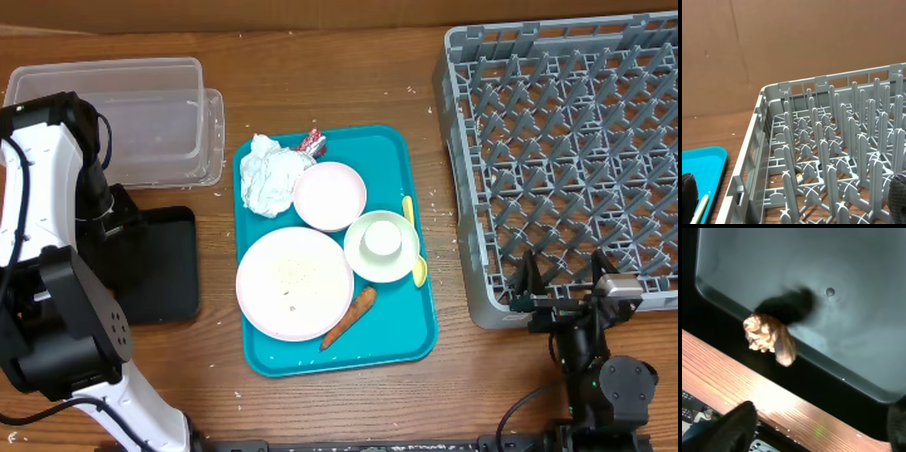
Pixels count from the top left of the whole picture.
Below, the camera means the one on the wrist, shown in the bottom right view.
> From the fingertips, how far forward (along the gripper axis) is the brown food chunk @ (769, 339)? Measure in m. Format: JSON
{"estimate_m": 0.087}
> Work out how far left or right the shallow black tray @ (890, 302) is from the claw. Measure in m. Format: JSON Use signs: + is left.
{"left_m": -0.056}
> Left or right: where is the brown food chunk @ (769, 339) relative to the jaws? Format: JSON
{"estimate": "left"}
